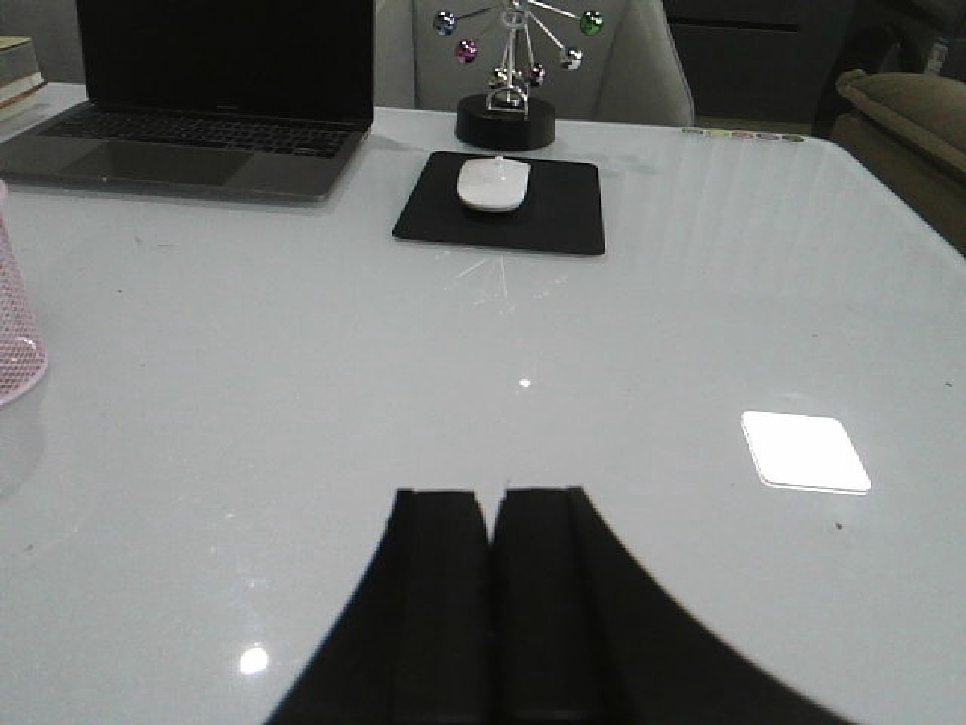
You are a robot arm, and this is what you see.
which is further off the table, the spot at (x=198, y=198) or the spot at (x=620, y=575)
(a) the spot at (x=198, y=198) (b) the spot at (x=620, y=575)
b

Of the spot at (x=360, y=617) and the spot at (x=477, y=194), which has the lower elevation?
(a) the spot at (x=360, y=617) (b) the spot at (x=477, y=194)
b

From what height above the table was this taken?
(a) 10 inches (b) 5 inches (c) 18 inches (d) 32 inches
a

